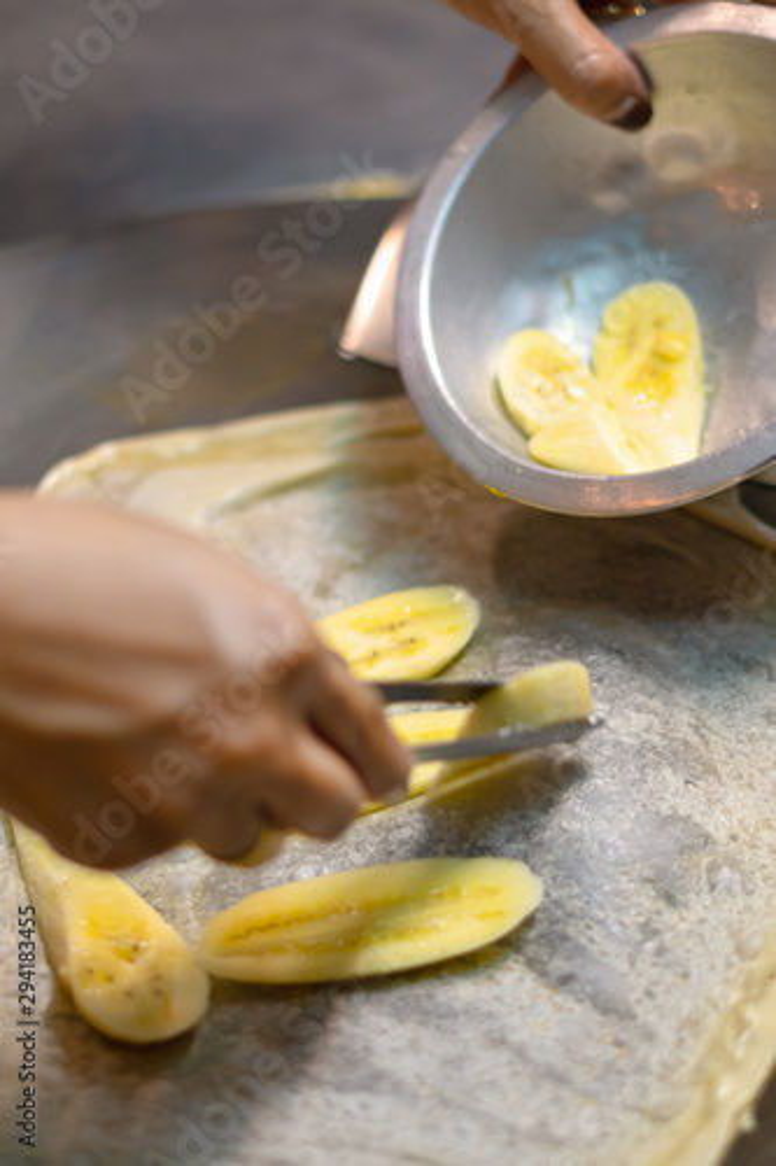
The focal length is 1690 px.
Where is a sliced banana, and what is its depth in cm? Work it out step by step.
Position in the image: (369, 919)
Endpoints: (201, 952), (541, 889)
Size in pixels = sqrt((541 - 201)^2 + (952 - 889)^2) = 346 px
True size ≈ 10.0 cm
Depth = focal length * true size / size in pixels = 1690 * 10.0 / 346 = 48.8 cm
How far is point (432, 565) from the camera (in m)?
0.623
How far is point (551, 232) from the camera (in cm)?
63.3
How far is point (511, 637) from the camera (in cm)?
58.3
